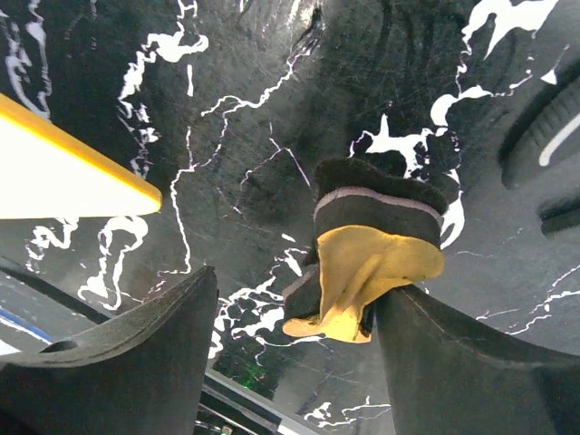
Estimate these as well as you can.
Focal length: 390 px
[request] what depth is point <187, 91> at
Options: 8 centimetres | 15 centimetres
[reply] 15 centimetres
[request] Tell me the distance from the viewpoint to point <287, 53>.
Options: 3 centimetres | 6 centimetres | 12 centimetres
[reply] 12 centimetres
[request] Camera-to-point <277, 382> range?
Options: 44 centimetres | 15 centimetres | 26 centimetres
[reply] 26 centimetres
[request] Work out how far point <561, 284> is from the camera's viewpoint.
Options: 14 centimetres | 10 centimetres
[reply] 14 centimetres
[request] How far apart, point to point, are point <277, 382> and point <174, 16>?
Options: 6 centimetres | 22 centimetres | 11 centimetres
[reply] 22 centimetres
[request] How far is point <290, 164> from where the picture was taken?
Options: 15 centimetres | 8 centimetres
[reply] 15 centimetres
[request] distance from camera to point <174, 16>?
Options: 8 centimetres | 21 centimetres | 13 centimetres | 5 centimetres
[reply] 13 centimetres
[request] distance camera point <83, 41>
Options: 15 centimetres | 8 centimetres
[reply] 15 centimetres
